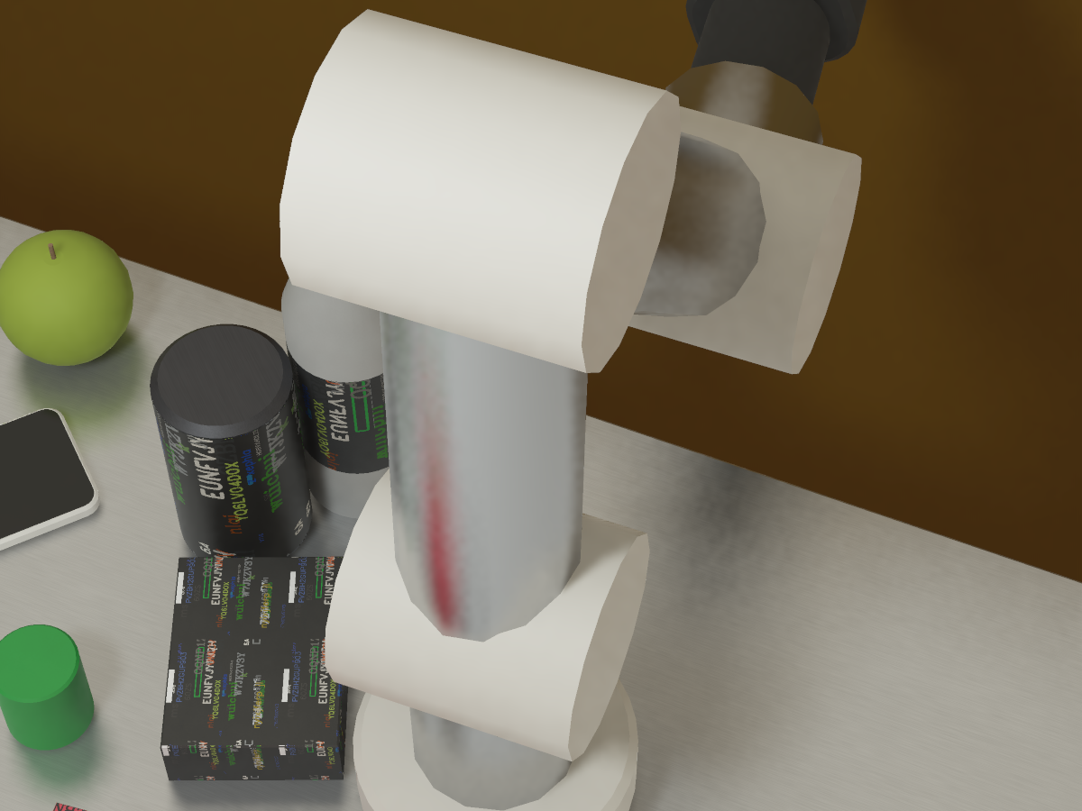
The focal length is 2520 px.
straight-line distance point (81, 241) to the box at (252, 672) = 26.0 centimeters.
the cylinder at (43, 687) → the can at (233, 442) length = 14.2 centimeters.
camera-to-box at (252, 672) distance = 117.4 centimeters.
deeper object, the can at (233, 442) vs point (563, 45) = Point (563, 45).
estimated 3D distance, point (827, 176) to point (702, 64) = 11.7 centimeters.
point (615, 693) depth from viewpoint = 116.4 centimeters.
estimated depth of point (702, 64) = 114.3 centimeters.
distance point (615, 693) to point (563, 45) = 55.2 centimeters.
